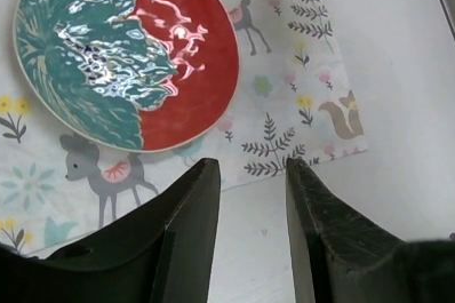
What left-right shift would put the TCP in line with the plate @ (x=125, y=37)? Measure in mm.

left: 132 mm

Given the gripper's current pointing direction, how far ahead of the fingertips is the plate? Measure in mm.

253 mm

